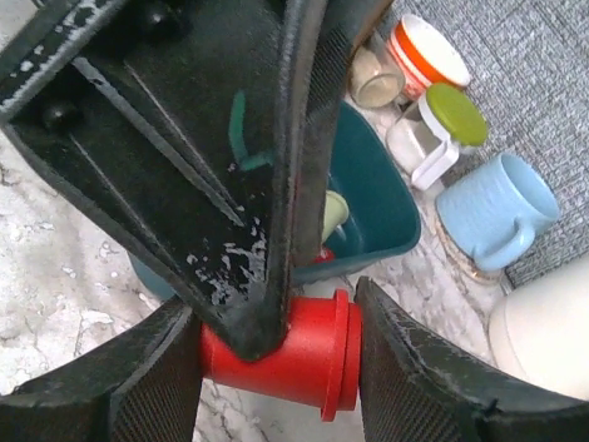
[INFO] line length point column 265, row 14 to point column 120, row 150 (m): 0.043
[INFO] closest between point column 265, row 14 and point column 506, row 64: point column 265, row 14
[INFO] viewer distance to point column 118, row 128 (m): 0.109
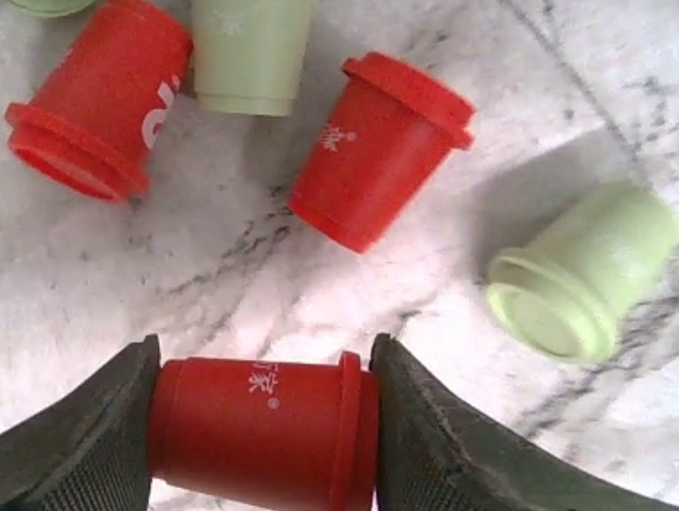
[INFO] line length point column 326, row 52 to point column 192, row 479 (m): 0.117
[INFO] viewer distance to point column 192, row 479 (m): 0.130
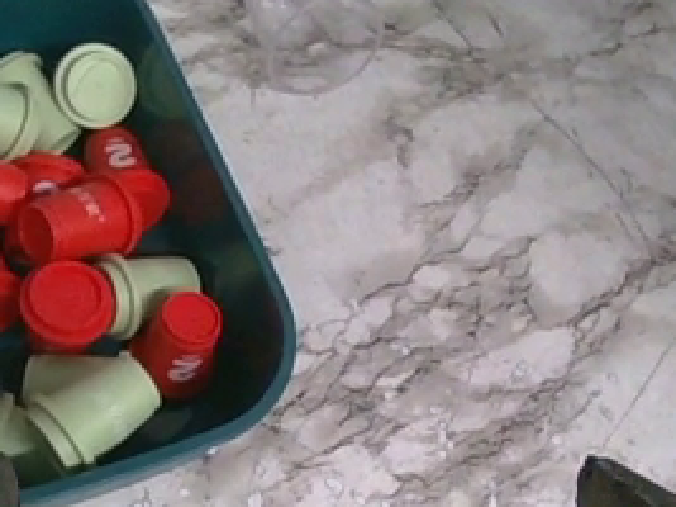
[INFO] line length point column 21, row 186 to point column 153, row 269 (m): 0.062
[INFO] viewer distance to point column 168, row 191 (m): 0.441
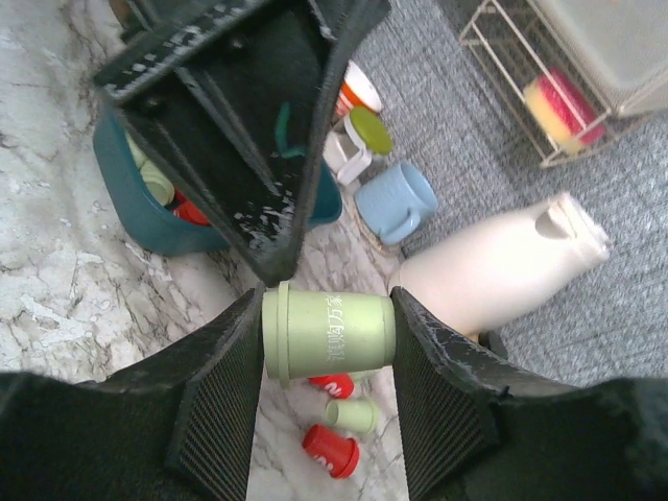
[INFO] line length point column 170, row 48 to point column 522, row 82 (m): 0.580
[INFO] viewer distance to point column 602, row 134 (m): 0.463
